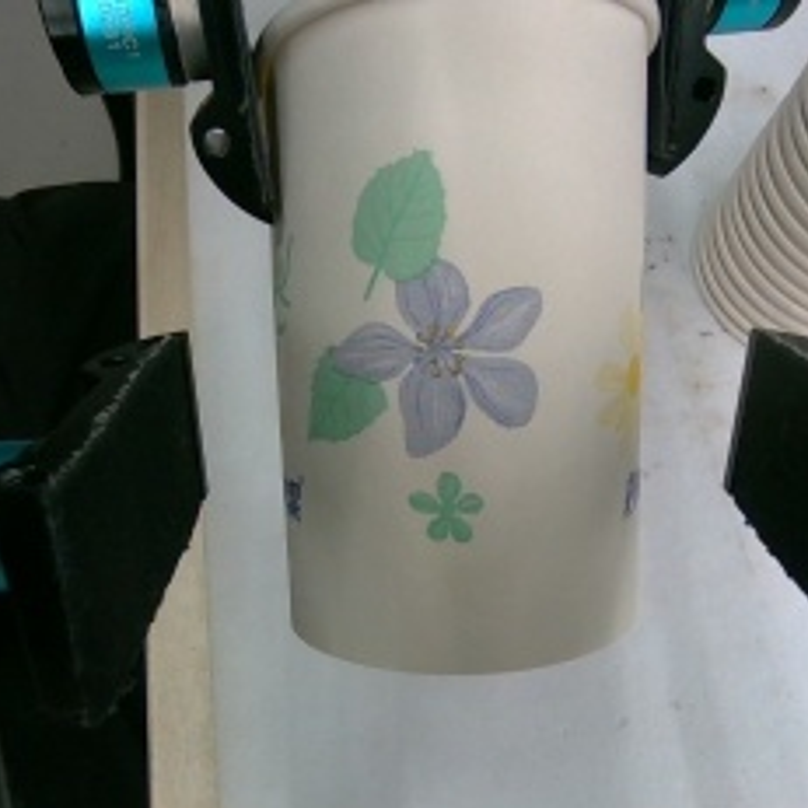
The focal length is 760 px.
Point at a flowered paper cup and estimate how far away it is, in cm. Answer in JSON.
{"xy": [452, 106], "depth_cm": 8.2}
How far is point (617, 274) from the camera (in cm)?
9.3
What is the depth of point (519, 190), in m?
0.085
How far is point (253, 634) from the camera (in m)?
0.186
